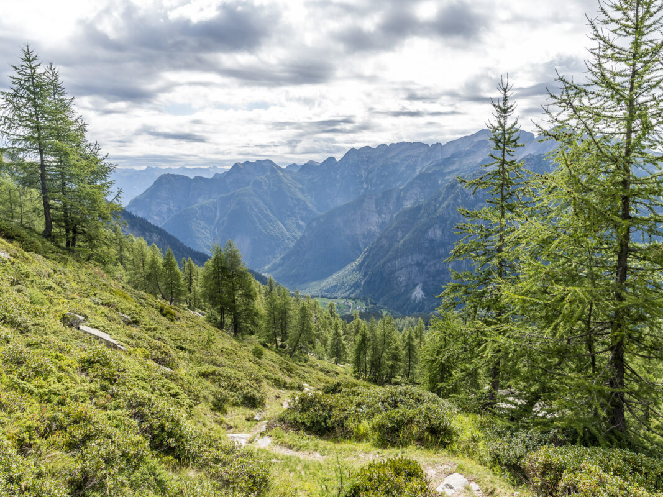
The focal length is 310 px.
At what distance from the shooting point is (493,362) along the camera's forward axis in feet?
40.0

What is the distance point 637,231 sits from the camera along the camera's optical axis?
861 centimetres

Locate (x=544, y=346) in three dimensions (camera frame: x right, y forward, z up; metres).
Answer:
(6.81, 9.36, -3.13)

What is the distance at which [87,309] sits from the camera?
16923 mm

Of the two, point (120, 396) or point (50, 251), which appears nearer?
point (120, 396)

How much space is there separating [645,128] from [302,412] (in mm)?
15476

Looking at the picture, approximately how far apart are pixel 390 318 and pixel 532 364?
6137 cm

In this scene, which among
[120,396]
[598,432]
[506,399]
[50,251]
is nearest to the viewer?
[598,432]

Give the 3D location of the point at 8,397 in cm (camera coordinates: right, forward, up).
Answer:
(-647, 653, -300)

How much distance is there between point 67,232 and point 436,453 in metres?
34.5

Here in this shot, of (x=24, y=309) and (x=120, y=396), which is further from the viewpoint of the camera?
(x=24, y=309)

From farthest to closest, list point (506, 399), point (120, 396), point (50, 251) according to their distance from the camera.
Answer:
point (50, 251), point (506, 399), point (120, 396)

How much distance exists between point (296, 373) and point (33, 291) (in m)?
26.4

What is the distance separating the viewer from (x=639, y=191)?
778 centimetres

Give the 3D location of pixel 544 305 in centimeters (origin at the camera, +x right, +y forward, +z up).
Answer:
(668, 916, -180)

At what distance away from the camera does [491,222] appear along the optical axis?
17119 millimetres

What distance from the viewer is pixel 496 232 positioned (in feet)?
50.3

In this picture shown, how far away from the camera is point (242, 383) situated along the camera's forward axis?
18688mm

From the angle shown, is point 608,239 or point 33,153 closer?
point 608,239

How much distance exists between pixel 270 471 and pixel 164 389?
19.2 ft

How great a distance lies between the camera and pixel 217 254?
41.9 metres

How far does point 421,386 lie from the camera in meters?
34.6

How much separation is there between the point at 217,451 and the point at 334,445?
449cm
